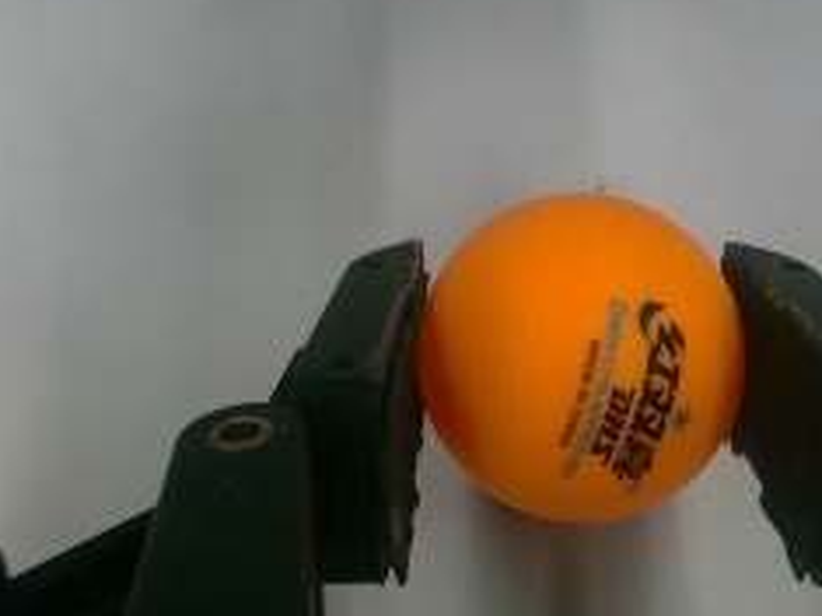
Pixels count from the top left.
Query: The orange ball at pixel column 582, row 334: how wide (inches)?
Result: ~1.3 inches.
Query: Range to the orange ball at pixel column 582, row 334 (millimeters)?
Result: ~67 millimeters.
